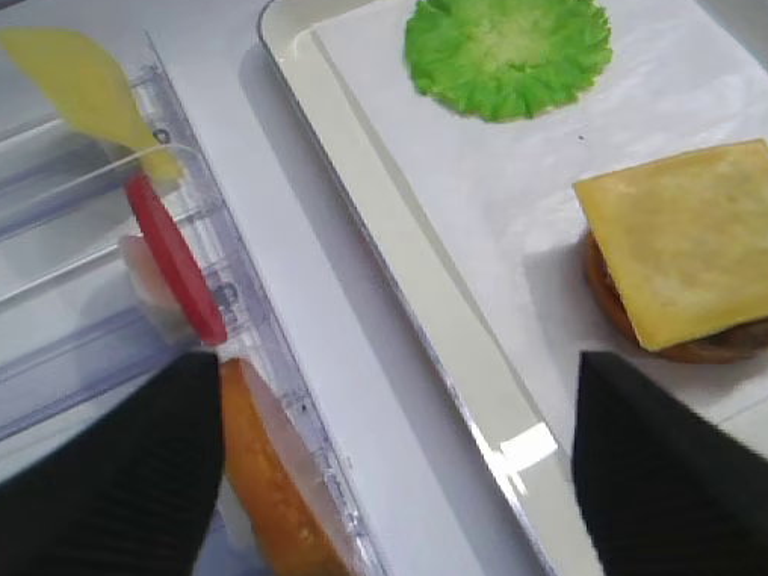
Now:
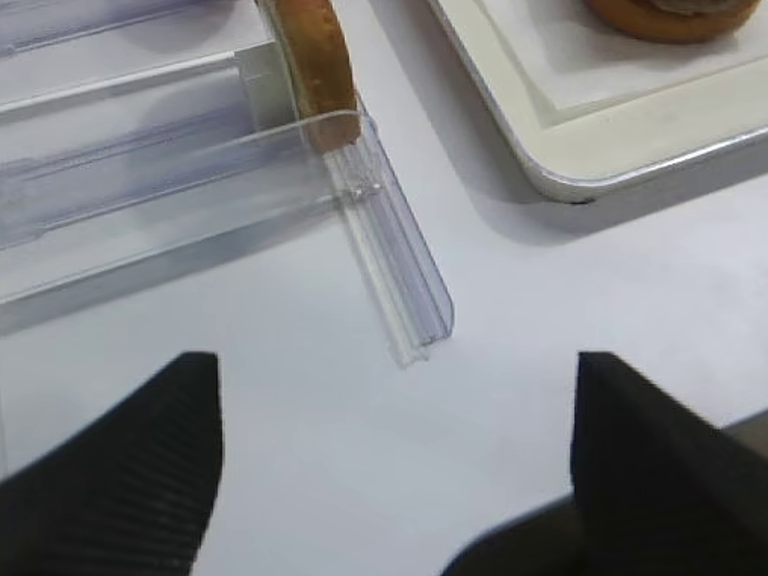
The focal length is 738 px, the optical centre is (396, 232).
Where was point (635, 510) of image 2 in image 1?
on the gripper
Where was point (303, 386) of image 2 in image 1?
out of view
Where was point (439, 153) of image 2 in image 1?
[462, 552]
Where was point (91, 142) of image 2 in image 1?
out of view
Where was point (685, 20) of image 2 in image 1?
[724, 353]
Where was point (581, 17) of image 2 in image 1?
[601, 334]
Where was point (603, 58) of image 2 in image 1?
hidden
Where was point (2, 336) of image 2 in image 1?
out of view
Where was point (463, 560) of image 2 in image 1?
out of view
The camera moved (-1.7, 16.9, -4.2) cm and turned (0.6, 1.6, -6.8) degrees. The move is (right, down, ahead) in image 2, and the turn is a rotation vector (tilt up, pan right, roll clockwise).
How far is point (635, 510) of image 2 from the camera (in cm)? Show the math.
In image 1: it moves with the camera, so can't triangulate
Estimated depth ≈ 9.5 cm
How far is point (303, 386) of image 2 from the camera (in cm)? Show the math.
In image 1: out of view, so can't triangulate
Estimated depth ≈ 28.1 cm
